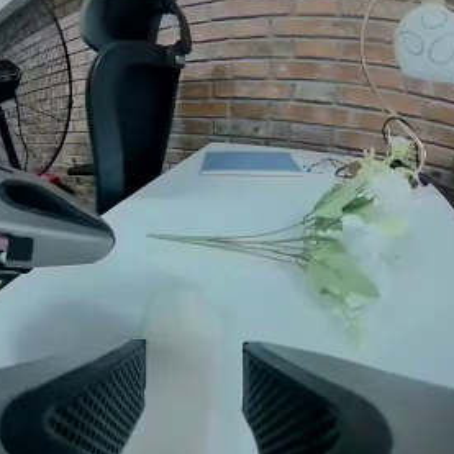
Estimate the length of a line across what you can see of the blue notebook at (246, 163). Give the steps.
True size: about 21.8 cm
Opposite edges: (202, 163), (297, 163)
Apparent size = 297 - 202 = 95 px
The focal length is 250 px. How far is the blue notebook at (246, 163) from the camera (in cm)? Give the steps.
Depth = focal length * true size / apparent size = 250 * 21.8 / 95 = 57.4 cm
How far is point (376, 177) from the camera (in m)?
0.206
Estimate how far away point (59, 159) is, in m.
1.271
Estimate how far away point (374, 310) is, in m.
0.210
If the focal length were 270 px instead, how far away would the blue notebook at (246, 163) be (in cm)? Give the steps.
Depth = focal length * true size / apparent size = 270 * 21.8 / 95 = 62.0 cm
